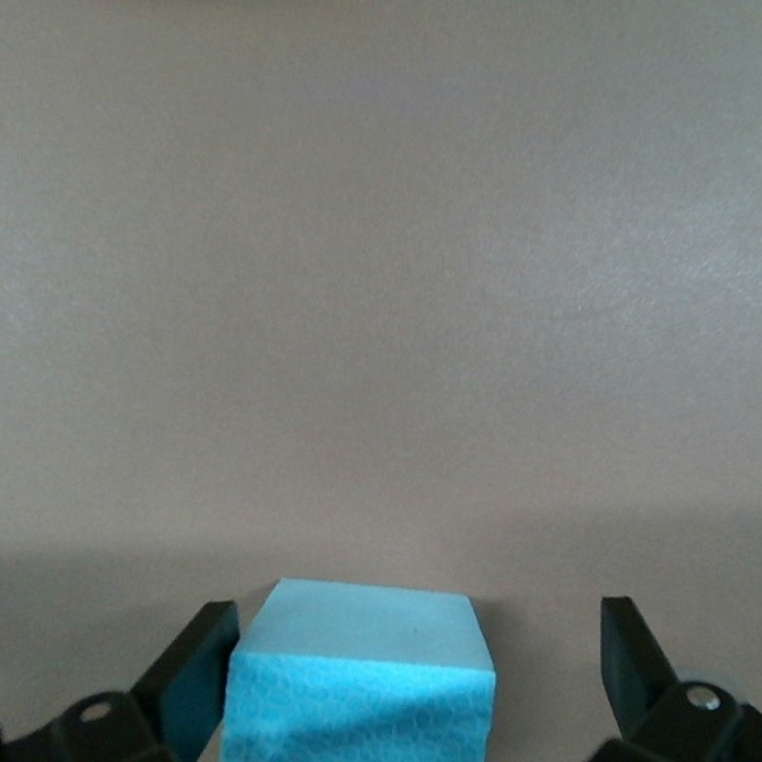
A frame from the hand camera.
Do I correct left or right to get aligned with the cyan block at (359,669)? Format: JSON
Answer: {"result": "left"}
